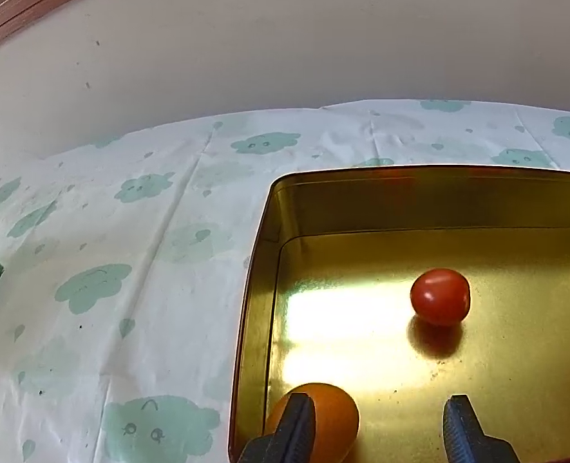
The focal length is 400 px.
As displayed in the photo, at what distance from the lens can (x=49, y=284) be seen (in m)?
0.282

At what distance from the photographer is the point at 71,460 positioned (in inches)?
6.48

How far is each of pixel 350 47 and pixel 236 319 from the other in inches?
17.39

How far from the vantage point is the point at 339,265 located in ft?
0.783

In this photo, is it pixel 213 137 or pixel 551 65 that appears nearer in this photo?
pixel 213 137

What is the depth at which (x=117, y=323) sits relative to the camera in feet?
0.766

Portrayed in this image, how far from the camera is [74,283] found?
276mm

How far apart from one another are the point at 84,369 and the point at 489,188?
0.275 meters

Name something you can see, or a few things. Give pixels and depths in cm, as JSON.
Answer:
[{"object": "cloud-patterned tablecloth", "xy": [118, 265], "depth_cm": 28.0}, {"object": "gold tin tray", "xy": [504, 201], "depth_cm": 23.0}]

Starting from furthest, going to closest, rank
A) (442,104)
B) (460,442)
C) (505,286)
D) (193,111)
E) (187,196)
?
(193,111) → (442,104) → (187,196) → (505,286) → (460,442)

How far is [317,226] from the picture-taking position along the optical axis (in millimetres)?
257

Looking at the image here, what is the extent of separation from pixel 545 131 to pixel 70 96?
0.705 metres

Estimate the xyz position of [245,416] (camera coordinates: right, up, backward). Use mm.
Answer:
(-17, -66, -134)

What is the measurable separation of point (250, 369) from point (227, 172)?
0.235 metres

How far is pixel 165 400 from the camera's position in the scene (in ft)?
0.611

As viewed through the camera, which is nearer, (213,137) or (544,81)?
(213,137)

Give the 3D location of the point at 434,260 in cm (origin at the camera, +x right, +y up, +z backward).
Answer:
(9.1, -1.7, -22.9)

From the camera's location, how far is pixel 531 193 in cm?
22.2
